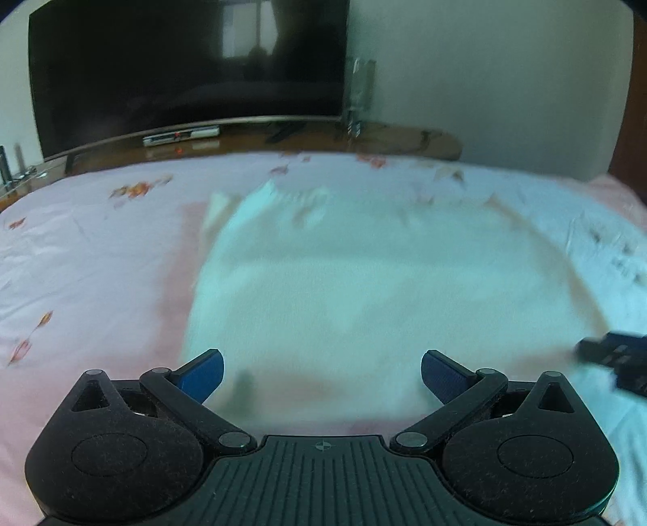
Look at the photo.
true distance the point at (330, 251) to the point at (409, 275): 7.5 centimeters.
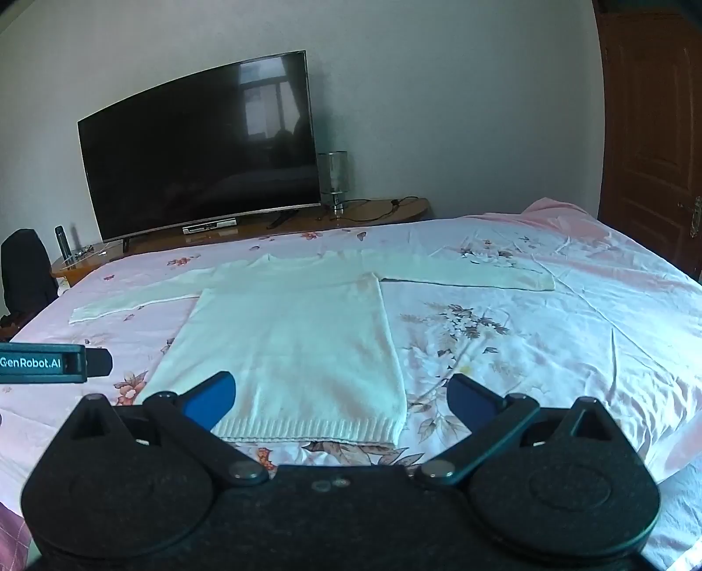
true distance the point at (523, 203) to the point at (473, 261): 124.5 centimeters.
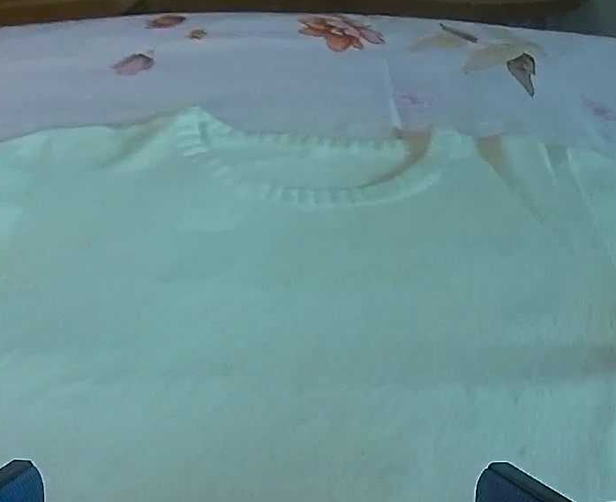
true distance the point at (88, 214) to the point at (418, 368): 19.4 centimeters.
